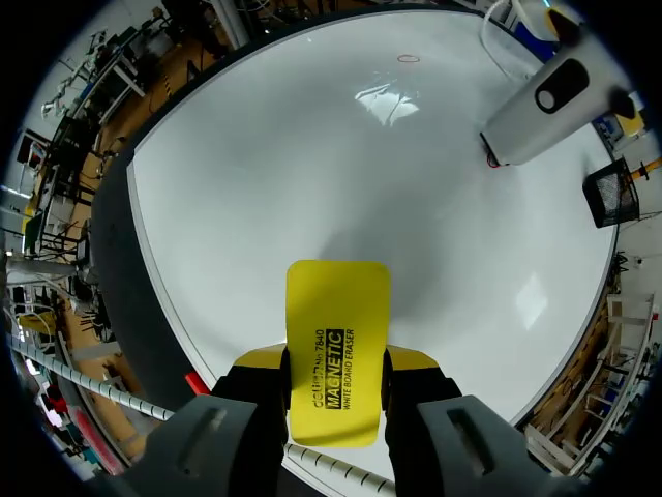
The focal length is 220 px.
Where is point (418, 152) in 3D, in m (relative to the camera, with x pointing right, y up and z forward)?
(0.070, 0.086, 0.163)

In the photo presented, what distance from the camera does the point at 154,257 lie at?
0.553 ft

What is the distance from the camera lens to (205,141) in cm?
17.9

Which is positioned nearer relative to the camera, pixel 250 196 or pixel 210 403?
pixel 210 403

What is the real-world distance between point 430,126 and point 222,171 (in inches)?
7.78

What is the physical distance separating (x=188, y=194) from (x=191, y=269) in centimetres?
7.5

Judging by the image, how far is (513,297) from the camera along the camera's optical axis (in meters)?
0.14

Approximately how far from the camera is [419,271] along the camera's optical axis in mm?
153

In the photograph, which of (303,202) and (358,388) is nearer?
(358,388)

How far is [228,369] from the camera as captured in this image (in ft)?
0.51

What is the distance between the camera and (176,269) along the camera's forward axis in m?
0.17

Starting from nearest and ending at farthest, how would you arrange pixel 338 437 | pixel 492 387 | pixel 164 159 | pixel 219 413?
pixel 219 413, pixel 338 437, pixel 492 387, pixel 164 159

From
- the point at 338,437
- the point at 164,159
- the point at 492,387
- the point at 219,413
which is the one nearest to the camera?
the point at 219,413

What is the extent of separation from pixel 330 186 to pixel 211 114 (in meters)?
0.18

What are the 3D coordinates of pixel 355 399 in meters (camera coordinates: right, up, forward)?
(0.009, -0.070, 0.088)

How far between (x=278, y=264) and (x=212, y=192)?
9.5 centimetres

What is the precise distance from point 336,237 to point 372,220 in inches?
1.18

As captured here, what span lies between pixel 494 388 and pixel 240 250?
265 mm

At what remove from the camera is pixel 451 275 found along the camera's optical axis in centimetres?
15.1

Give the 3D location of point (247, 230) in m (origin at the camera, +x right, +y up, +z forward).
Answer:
(-0.071, 0.018, 0.164)

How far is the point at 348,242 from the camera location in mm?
158

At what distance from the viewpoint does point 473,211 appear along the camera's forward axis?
0.15 meters

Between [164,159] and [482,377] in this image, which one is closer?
[482,377]
